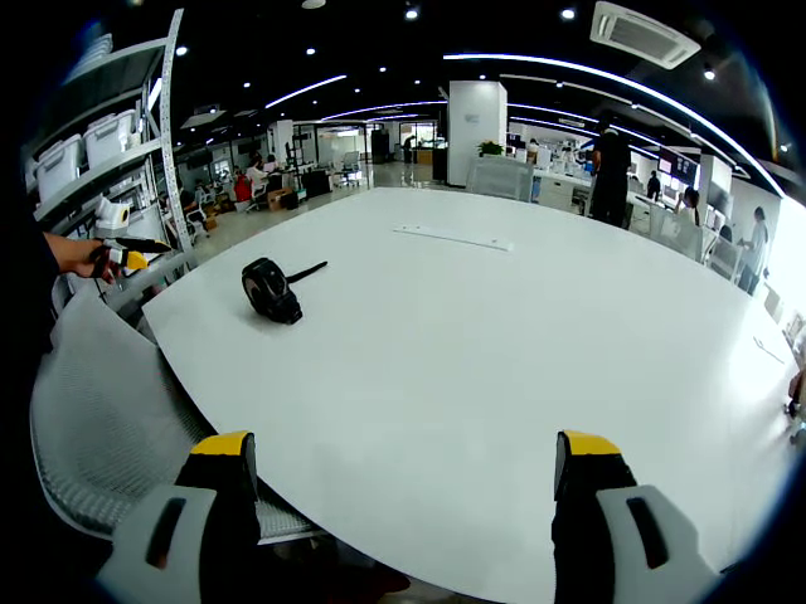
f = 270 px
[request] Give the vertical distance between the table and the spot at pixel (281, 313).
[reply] It's 20 millimetres up.
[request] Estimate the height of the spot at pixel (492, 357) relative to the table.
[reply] Its height is 0 millimetres.
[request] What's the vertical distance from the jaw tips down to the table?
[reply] The tips are 95 millimetres up.
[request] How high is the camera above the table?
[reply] It's 219 millimetres up.
